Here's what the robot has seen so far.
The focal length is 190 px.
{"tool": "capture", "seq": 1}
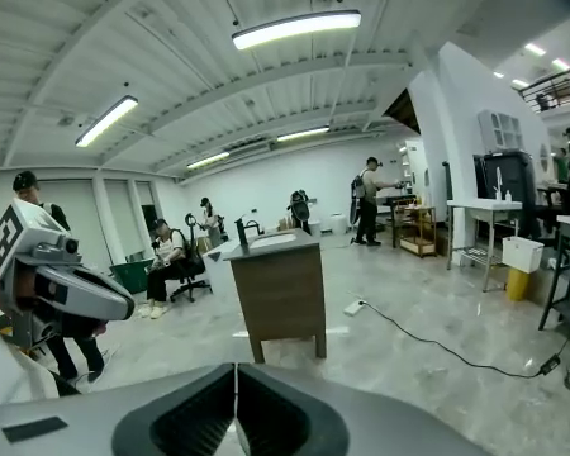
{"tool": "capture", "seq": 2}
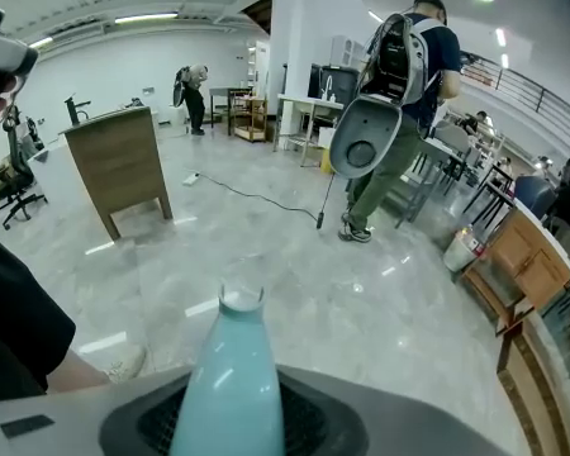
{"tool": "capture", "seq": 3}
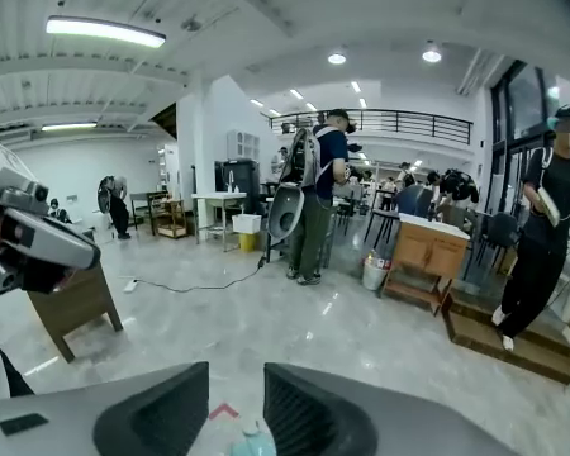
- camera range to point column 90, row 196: 328.4 centimetres.
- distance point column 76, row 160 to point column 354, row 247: 593.6 centimetres.
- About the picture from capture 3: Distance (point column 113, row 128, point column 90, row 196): 183.0 centimetres.
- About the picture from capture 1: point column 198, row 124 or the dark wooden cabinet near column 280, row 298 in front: The dark wooden cabinet near column 280, row 298.
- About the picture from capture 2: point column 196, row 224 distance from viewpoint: 122.4 centimetres.
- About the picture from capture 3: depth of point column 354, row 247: 230.5 centimetres.
